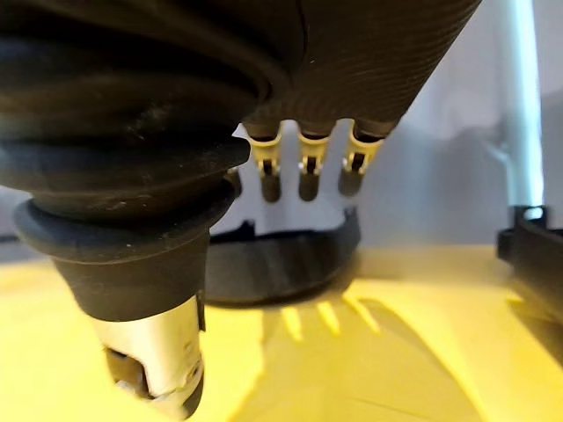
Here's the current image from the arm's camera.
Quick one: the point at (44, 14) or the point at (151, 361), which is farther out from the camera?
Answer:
the point at (151, 361)
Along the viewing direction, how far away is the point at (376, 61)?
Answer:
2.6 inches
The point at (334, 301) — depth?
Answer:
7.6 inches
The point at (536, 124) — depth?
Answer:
22.9 inches
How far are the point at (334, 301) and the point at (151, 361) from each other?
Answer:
5.7 inches
